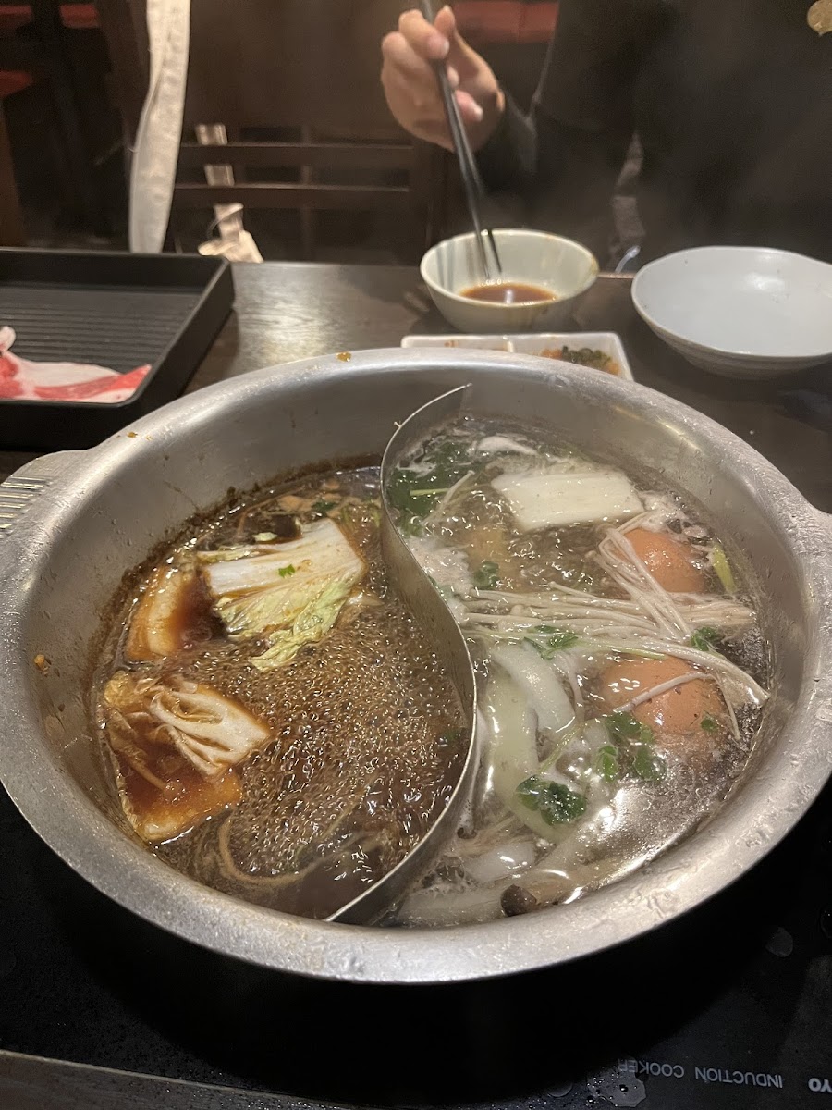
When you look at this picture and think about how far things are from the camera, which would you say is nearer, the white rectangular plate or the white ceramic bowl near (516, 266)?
That's the white rectangular plate.
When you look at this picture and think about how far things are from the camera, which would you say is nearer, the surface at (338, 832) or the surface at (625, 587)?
That's the surface at (338, 832).
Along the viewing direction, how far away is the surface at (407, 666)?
Close to 42.4 centimeters.
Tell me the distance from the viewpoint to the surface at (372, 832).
The surface at (372, 832) sits about 37.2 centimeters away.
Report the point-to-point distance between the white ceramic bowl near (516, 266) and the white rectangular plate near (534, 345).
roughly 13.4 centimeters
